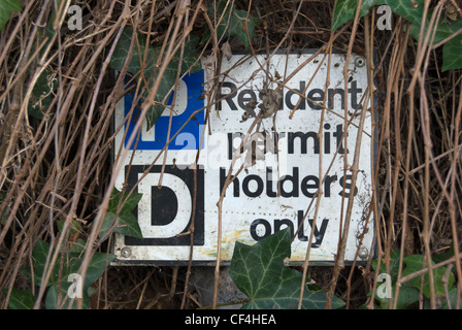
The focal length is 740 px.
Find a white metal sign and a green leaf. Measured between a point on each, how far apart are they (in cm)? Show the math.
White metal sign: pixel (263, 164), depth ≈ 77.2 cm
Green leaf: pixel (271, 275), depth ≈ 70.9 cm
Difference in the image plane ≈ 10.7 cm
Depth difference = 77.2 − 70.9 = 6.3 cm
Straight-line distance = √(difference in the image plane² + depth difference²) = √(10.7² + 6.3²) = 12.4 cm
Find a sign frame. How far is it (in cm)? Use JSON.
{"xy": [129, 250], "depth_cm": 77.2}
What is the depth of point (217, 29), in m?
0.76
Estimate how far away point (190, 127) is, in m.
0.78
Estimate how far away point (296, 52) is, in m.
0.79
